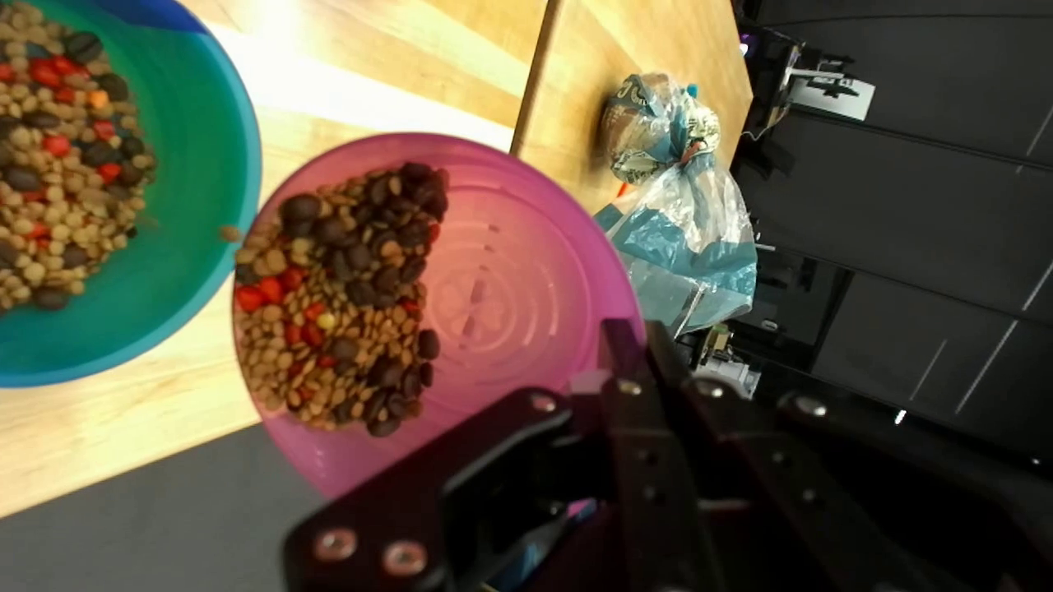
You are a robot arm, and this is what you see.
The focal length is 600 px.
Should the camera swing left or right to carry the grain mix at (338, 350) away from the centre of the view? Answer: right
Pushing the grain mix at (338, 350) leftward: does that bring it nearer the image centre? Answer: no
